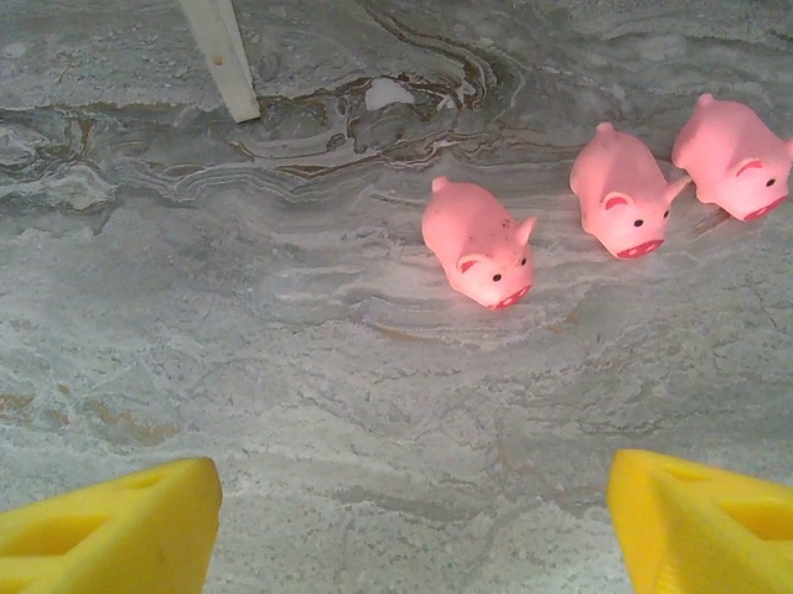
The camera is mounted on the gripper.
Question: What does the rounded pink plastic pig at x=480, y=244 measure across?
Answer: 4.4 cm

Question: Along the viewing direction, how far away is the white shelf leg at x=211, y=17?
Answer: 16.5 cm

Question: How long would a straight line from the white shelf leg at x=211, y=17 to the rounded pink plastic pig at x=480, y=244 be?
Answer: 12.0 cm

